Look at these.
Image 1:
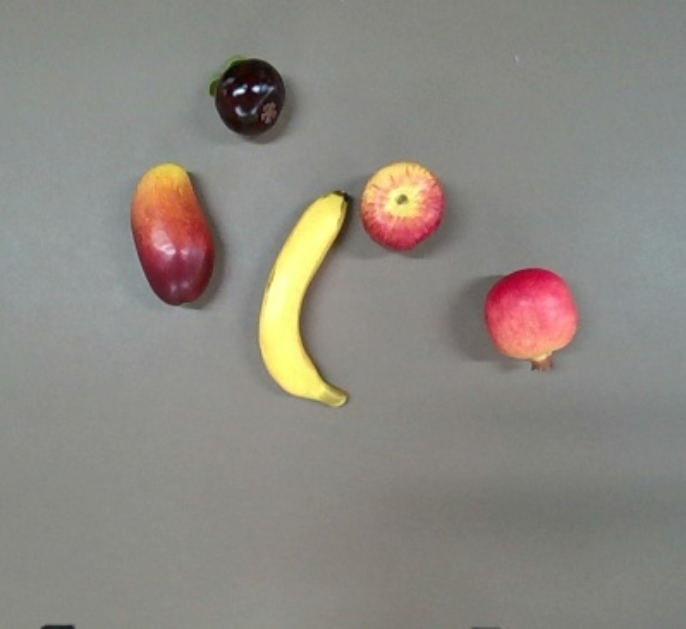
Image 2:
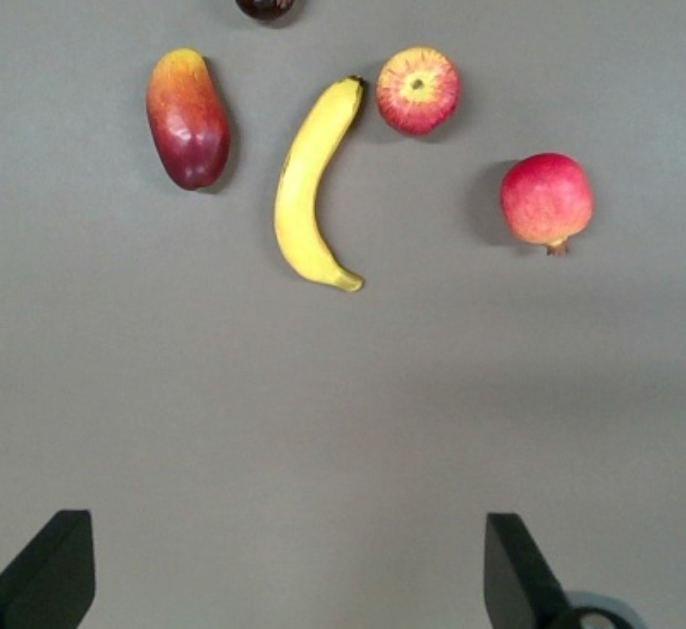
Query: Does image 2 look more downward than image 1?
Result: Yes.
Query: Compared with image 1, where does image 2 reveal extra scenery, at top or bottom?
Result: Bottom.
